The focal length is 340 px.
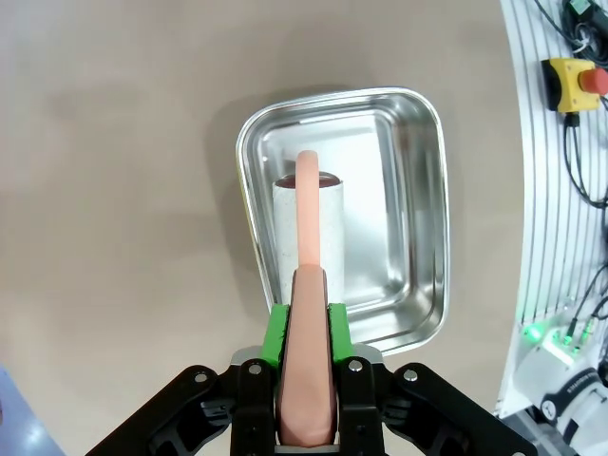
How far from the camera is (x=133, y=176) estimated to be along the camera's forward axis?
0.785ft

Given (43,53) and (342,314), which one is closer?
(342,314)

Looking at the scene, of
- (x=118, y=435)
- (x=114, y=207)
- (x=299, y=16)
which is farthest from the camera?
(x=114, y=207)

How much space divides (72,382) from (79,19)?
35.1 centimetres

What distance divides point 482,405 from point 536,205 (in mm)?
305

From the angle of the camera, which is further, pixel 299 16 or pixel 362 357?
pixel 299 16

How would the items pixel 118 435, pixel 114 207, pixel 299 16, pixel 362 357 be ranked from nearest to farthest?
pixel 118 435 < pixel 362 357 < pixel 299 16 < pixel 114 207

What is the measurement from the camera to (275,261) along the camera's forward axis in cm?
23.1

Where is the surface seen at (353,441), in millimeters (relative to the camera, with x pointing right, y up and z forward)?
(13, -51, 74)

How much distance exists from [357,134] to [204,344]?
218 mm

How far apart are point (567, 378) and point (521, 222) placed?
37.9cm

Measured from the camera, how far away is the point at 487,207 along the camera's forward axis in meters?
0.277

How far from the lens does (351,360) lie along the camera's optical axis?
0.105 meters

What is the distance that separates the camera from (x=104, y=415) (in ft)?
1.000

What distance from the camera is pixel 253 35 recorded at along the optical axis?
0.219 m

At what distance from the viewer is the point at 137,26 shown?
20.6 cm

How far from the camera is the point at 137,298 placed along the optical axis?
0.268m

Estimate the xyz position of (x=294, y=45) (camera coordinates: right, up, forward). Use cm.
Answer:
(-0.6, 13.6, 22.4)

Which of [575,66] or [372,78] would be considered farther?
[575,66]

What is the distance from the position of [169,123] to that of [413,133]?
177mm

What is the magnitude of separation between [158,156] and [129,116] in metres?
0.039

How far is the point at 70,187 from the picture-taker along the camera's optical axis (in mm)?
235

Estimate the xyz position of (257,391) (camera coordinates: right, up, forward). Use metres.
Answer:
(-0.013, -0.046, 0.092)
